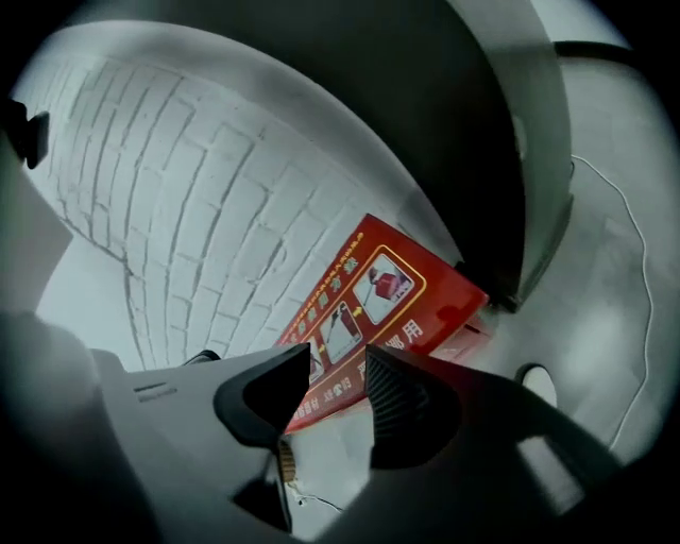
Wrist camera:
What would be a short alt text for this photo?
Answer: Gripper reaching toward a red box by a brick wall
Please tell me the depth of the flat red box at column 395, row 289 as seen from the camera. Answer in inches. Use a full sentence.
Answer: From the viewpoint of this photo, the flat red box at column 395, row 289 is 6.1 in away.
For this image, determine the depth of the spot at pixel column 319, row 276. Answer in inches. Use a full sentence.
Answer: The camera sees the spot at pixel column 319, row 276 at a depth of 14.2 in.
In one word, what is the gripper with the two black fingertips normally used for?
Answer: Grasping
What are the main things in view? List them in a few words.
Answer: Red printed box, white brick wall, black gripper fingertips, thin white cable
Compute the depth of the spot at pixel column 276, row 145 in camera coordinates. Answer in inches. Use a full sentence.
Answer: The scene depth at the spot at pixel column 276, row 145 is 8.1 in.
